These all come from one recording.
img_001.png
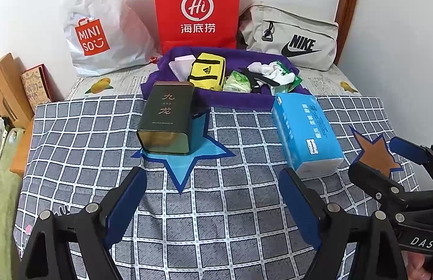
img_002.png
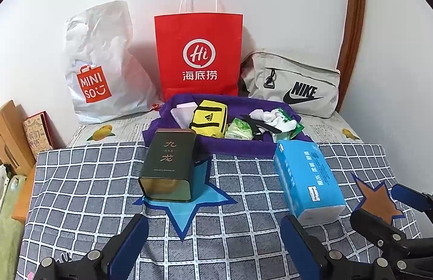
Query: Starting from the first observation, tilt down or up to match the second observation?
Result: up
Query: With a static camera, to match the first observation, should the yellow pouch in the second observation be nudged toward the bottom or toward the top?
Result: toward the top
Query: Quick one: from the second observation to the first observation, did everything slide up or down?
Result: up
